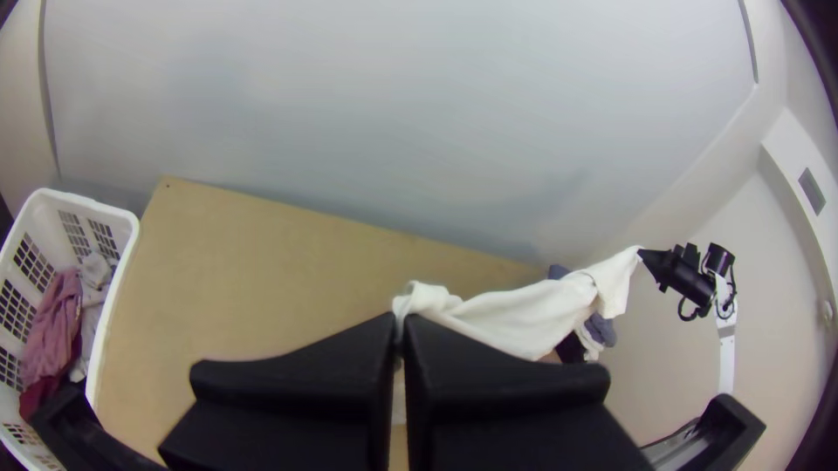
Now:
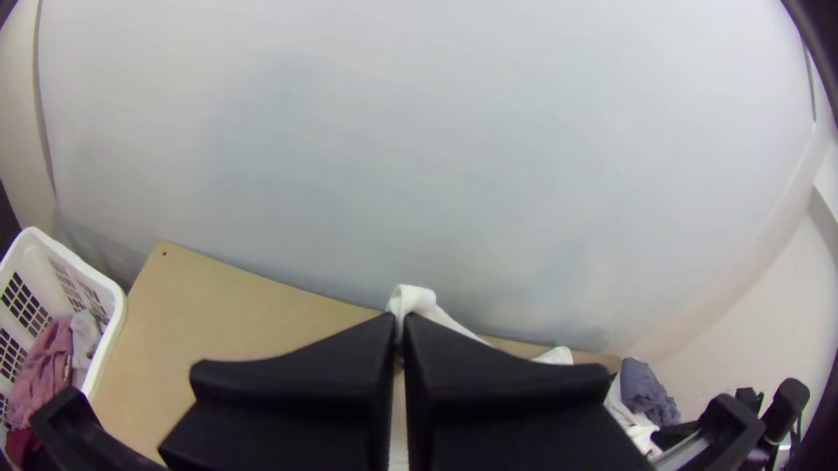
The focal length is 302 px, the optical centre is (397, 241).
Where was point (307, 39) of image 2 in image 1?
[287, 25]
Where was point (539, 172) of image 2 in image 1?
[448, 106]
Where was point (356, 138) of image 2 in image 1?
[318, 87]
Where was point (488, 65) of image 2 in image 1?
[405, 36]
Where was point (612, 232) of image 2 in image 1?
[519, 154]
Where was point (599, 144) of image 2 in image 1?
[495, 85]
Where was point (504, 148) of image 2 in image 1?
[420, 90]
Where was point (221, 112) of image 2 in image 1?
[224, 74]
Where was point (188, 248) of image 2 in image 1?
[187, 181]
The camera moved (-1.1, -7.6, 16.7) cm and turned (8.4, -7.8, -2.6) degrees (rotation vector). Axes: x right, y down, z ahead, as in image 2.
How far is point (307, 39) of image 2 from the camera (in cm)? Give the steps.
Same point in image 1: (287, 25)
Lens distortion: too large to triangulate
Estimated depth: about 23.8 cm
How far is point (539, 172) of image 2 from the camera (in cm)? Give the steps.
Same point in image 1: (448, 106)
Lens distortion: too large to triangulate
Estimated depth: about 35.7 cm
